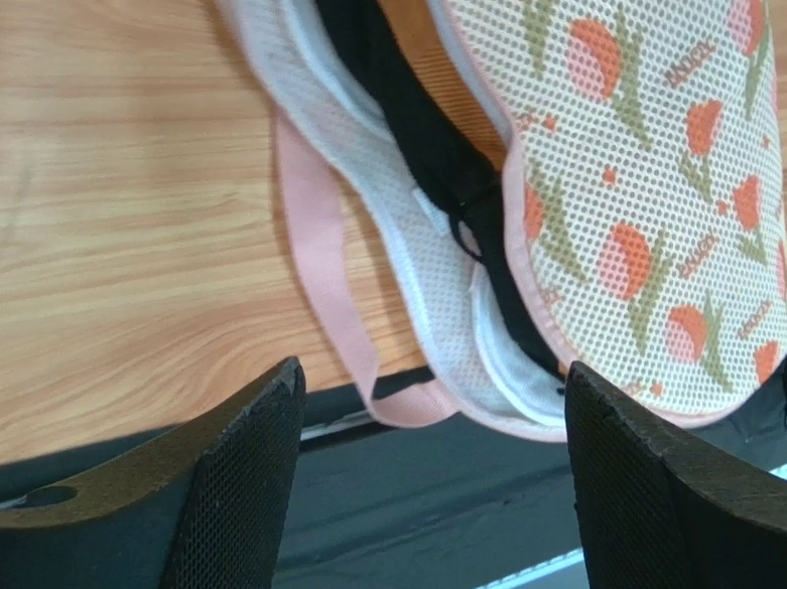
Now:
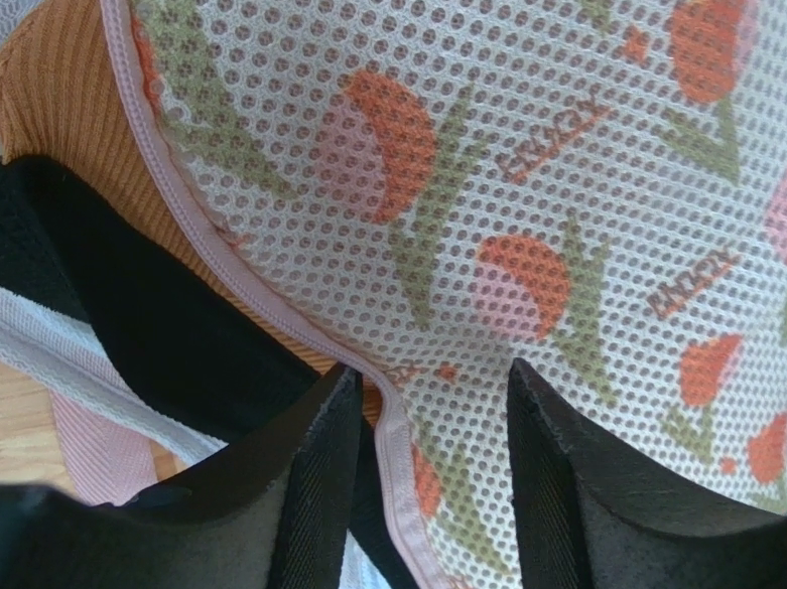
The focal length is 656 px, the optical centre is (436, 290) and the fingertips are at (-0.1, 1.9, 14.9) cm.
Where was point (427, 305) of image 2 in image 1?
[542, 61]
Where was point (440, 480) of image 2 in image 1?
[543, 208]
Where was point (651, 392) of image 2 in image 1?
[671, 140]
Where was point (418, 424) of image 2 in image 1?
[531, 165]
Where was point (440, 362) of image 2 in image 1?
[546, 113]
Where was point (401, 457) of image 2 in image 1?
[517, 193]
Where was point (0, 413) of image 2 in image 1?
[239, 162]
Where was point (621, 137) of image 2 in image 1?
out of view
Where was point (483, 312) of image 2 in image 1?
[572, 73]
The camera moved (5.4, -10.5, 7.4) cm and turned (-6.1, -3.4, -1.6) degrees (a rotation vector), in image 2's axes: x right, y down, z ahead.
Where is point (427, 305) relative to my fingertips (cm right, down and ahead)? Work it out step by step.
In image 1: (542, 61)
Lens distortion: small
Corrected for the turn = (542, 61) rotated by (6.1, 3.4, 1.6) degrees = (596, -20)
Parallax in y = -20 - 305 = -325 px
Pixels from centre = -20 - 290 = -310 px
Depth = (focal length * move down - pixels from centre * move ahead) / parallax = (656 * (-10.5) - (-310) * 7.4) / (-325) = (-6888 - (-2294)) / (-325) = -4594 / (-325) = 14.1 cm
Right of the camera = (x - centre x) * depth / focal length = (427 - 436) * 14.1 / 656 = -0.2 cm
Down from the camera = (y - centre y) * depth / focal length = (305 - 290) * 14.1 / 656 = 0.3 cm
From the fingertips = (right, down, depth) - fingertips = (-0.2, 0.3, 14.1) - (-0.1, 1.9, 14.9) = (-0.1, -1.6, -0.8) cm
Between the fingers? maybe
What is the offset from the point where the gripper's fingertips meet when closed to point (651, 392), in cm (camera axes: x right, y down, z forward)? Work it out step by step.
In image 1: (671, 140)
Lens distortion: small
Corrected for the turn = (671, 140) rotated by (6.1, 3.4, 1.6) degrees = (729, 67)
Parallax in y = 67 - 392 = -325 px
Pixels from centre = 67 - 290 = -223 px
Depth = (focal length * move down - pixels from centre * move ahead) / parallax = (656 * (-10.5) - (-223) * 7.4) / (-325) = (-6888 - (-1650.2)) / (-325) = -5237.8 / (-325) = 16.1 cm
Right of the camera = (x - centre x) * depth / focal length = (651 - 436) * 16.1 / 656 = 5.3 cm
Down from the camera = (y - centre y) * depth / focal length = (392 - 290) * 16.1 / 656 = 2.5 cm
From the fingertips = (right, down, depth) - fingertips = (5.3, 2.5, 16.1) - (-0.1, 1.9, 14.9) = (5.4, 0.6, 1.2) cm
Between the fingers? no
